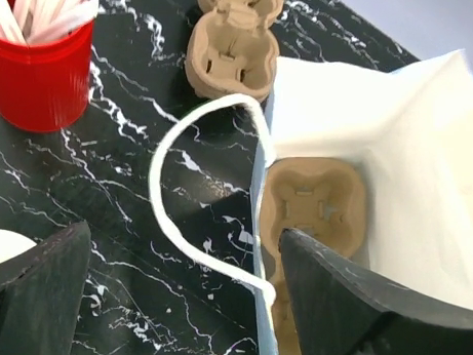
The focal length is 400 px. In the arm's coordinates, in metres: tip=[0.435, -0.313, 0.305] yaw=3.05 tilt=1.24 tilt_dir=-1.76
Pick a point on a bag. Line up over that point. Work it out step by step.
Bag: at (429, 144)
Where the gripper would land: (115, 297)
Offset right in the picture ~ 0.188 m
Offset up in the picture ~ 0.092 m
Picture right, in the arm's axes = (cos(yaw), sin(yaw)) = (cos(3.05), sin(3.05)) = (-0.996, 0.091)
Picture up, in the arm's axes = (-sin(yaw), cos(yaw)) = (-0.091, -0.996)
Move = offset right * picture right + offset up * picture up = 0.188 * (-0.996, 0.091) + 0.092 * (-0.091, -0.996) = (-0.196, -0.075) m
Target = tip + move = (0.435, -0.313) + (-0.196, -0.075) = (0.239, -0.388) m
Length of the move = sqrt((-0.196)**2 + (-0.075)**2) = 0.210 m
Lined up to begin with (within 0.02 m)? 0.210 >= 0.02, so no
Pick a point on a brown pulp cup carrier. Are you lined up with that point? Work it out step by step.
Brown pulp cup carrier: at (233, 52)
Where the gripper would land: (115, 297)
Offset right in the picture ~ 0.120 m
Offset up in the picture ~ 0.299 m
Picture right, in the arm's axes = (cos(yaw), sin(yaw)) = (cos(3.05), sin(3.05)) = (-0.996, 0.091)
Picture up, in the arm's axes = (-sin(yaw), cos(yaw)) = (-0.091, -0.996)
Move = offset right * picture right + offset up * picture up = 0.120 * (-0.996, 0.091) + 0.299 * (-0.091, -0.996) = (-0.147, -0.287) m
Target = tip + move = (0.435, -0.313) + (-0.147, -0.287) = (0.288, -0.600) m
Length of the move = sqrt((-0.147)**2 + (-0.287)**2) = 0.322 m
Lined up (within 0.02 m)? 0.322 >= 0.02, so no
